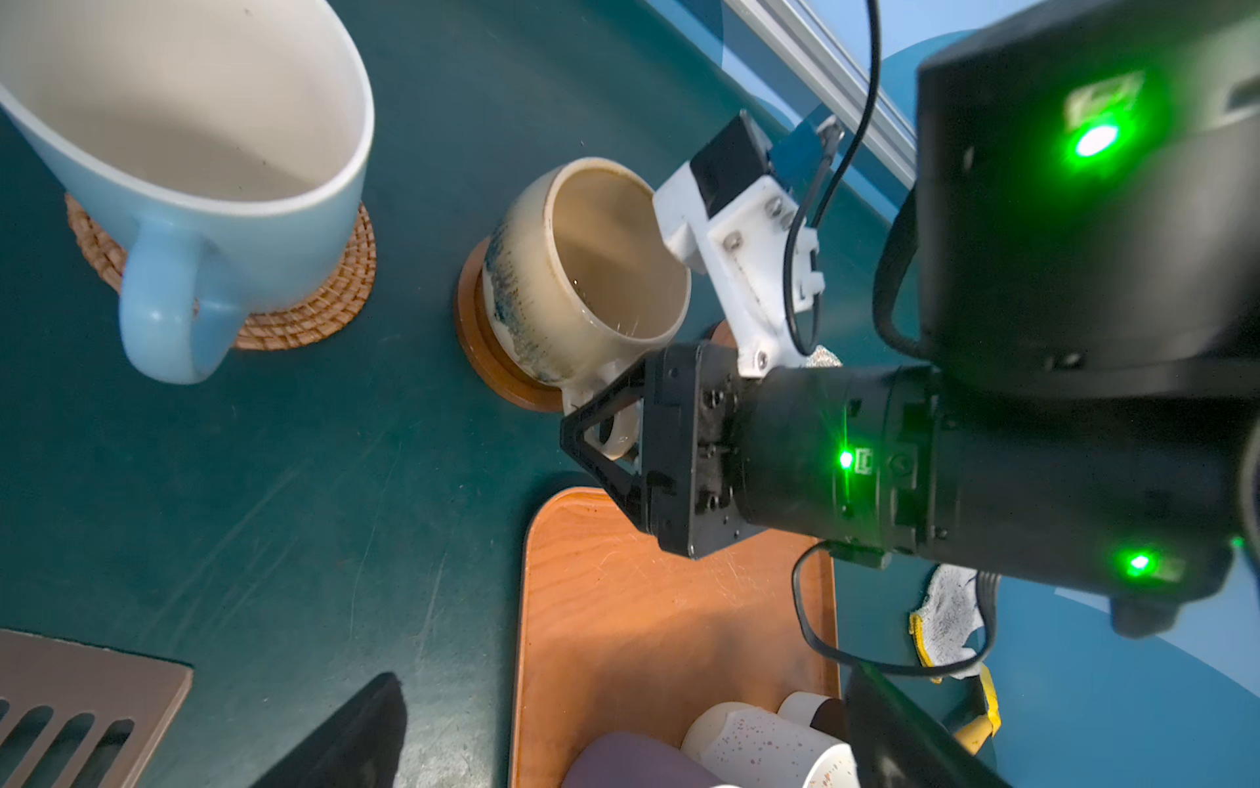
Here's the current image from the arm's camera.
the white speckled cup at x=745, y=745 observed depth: 264 mm
